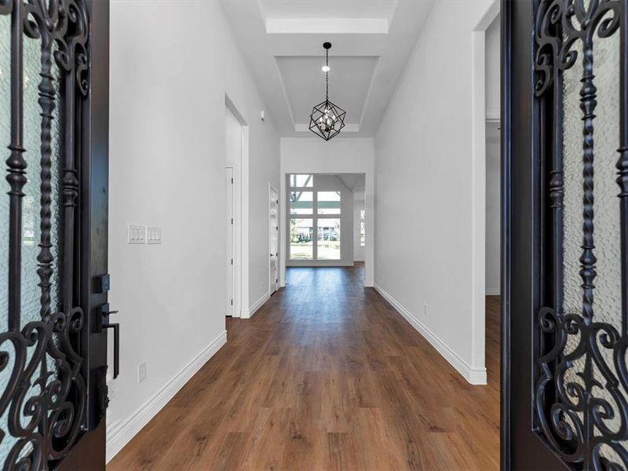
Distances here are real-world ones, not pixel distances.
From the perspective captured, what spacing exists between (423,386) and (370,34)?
3498 mm

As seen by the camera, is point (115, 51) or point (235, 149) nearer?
point (115, 51)

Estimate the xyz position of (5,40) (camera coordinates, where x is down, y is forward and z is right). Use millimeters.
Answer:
(-437, 771, -689)

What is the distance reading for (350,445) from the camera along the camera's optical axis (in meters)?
1.69

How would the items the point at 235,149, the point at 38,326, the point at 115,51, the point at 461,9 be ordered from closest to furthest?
1. the point at 38,326
2. the point at 115,51
3. the point at 461,9
4. the point at 235,149

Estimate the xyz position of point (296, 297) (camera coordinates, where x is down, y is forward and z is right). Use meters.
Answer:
(1.12, 6.02, -0.31)

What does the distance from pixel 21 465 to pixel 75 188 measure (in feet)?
2.17

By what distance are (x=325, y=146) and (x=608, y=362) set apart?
6667 millimetres

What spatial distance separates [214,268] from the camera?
10.3ft

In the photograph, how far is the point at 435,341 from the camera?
10.2 ft

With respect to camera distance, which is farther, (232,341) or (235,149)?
(235,149)

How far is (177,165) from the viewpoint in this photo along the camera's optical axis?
7.74 ft

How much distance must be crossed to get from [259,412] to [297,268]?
32.6 feet

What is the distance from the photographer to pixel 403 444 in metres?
1.69

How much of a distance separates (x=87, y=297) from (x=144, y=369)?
1.20 m

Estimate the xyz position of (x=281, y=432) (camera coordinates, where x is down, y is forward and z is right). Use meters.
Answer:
(1.08, 1.83, -0.18)

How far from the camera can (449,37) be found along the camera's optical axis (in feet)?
9.12

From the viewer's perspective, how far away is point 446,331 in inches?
112

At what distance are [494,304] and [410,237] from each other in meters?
2.44

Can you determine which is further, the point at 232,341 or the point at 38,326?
the point at 232,341

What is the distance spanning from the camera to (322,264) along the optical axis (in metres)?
12.5

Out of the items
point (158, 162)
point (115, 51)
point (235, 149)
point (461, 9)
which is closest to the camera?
point (115, 51)

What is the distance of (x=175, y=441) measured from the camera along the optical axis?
178 centimetres
